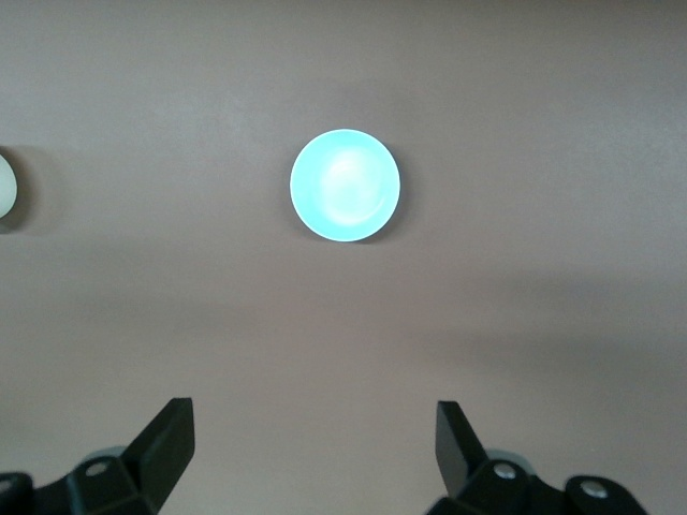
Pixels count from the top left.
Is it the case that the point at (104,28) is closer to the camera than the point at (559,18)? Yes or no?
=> no
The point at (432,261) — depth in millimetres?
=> 495 mm
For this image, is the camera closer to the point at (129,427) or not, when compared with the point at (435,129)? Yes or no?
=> no
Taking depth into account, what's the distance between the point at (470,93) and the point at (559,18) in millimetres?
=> 115 mm
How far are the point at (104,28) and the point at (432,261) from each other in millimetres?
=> 487 mm
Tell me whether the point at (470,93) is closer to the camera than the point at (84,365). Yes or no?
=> yes
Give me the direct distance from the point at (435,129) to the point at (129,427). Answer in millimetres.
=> 579 mm
